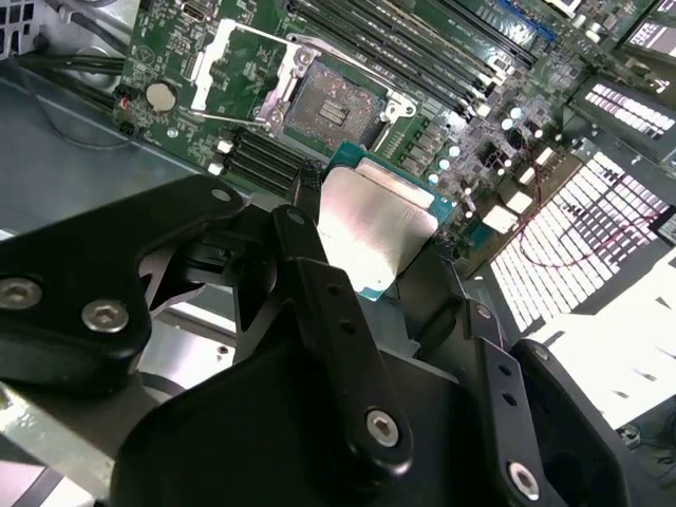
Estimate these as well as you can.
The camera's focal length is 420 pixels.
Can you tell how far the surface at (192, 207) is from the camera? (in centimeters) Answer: 9.4 centimeters
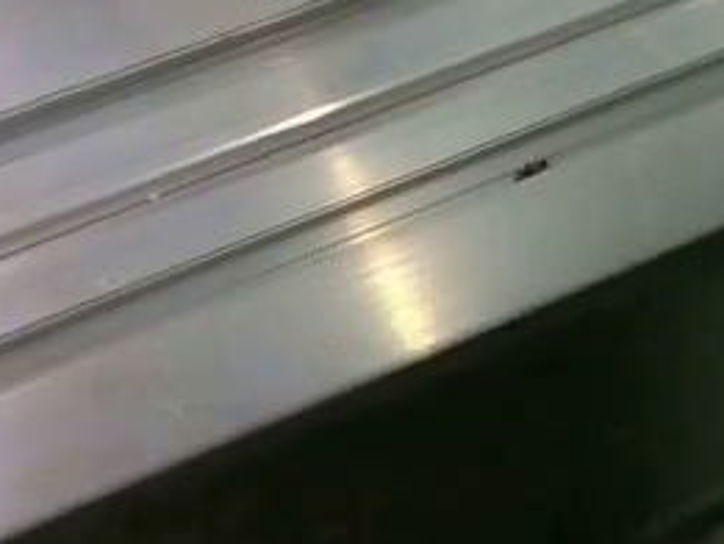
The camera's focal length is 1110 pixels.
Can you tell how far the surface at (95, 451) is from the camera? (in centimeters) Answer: 19.4 centimeters
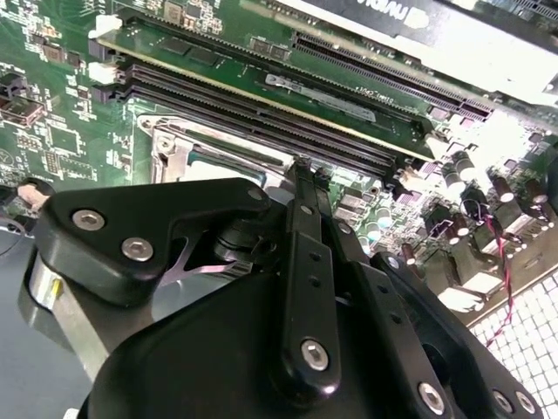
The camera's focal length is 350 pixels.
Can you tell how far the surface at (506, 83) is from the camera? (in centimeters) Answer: 7.8 centimeters
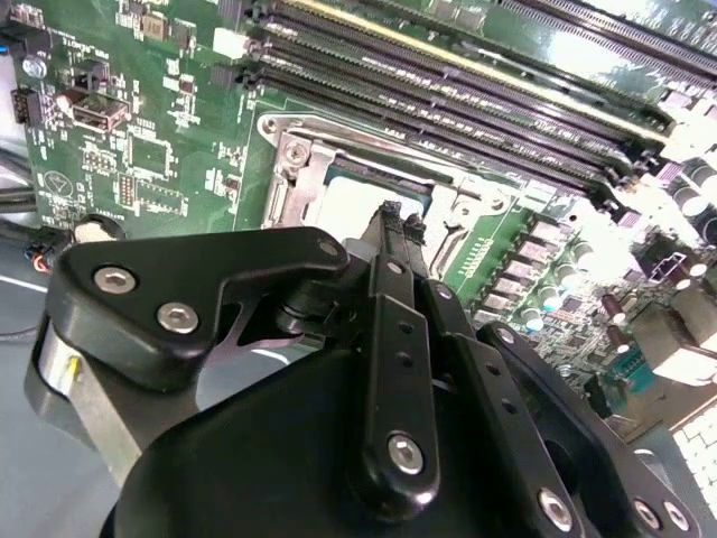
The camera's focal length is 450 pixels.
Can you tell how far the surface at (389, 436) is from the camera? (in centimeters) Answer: 6.4 centimeters
